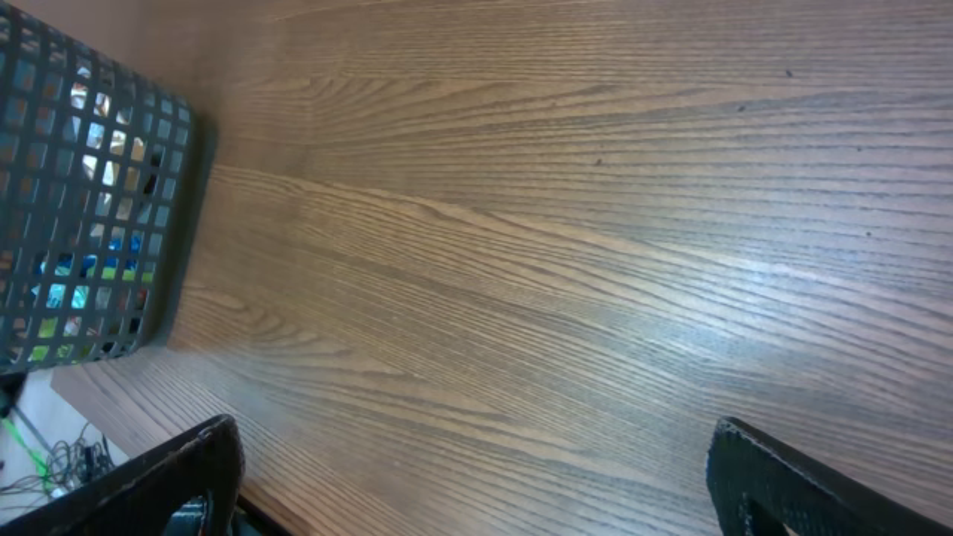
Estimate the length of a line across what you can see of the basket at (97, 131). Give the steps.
Actual span ~ 35.9 cm
Opposite edges: (98, 54), (98, 359)
Span in the image = 359 - 54 = 305 px
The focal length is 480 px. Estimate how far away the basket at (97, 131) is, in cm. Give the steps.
Distance = focal length * actual span / span in the image = 480 * 35.9 / 305 = 56.5 cm
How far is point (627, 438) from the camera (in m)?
0.350
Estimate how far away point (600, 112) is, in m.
0.395
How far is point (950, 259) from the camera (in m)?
0.276
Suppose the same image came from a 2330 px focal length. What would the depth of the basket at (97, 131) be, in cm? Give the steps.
Distance = focal length * actual span / span in the image = 2330 * 35.9 / 305 = 274.3 cm
